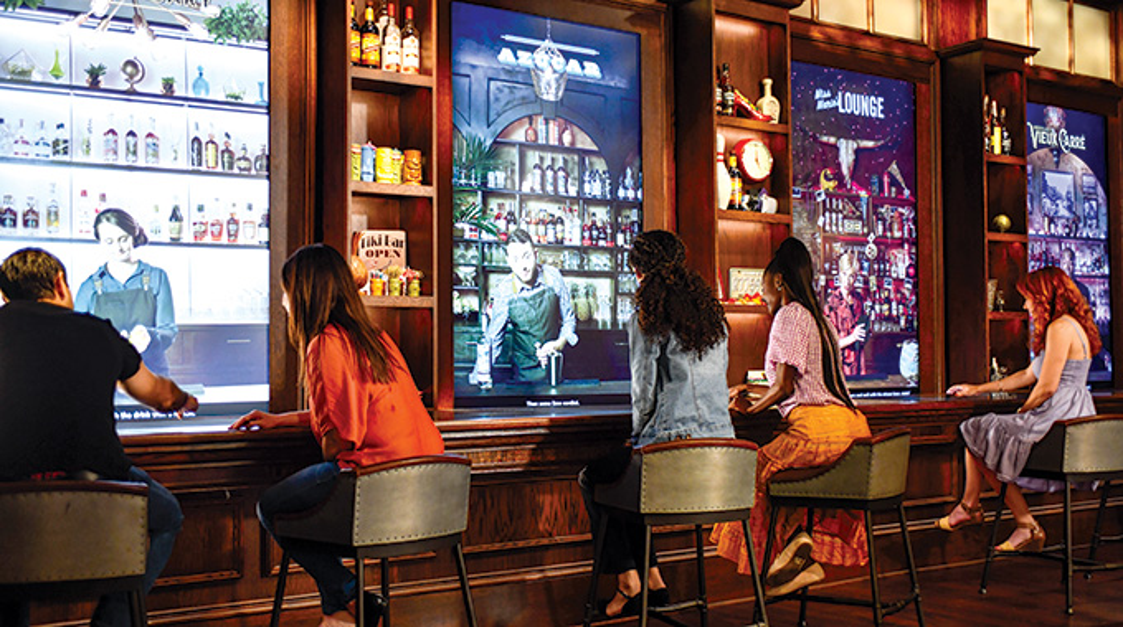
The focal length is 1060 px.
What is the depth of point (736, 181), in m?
5.61
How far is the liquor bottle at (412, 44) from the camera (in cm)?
462.9
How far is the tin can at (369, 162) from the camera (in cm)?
452.9
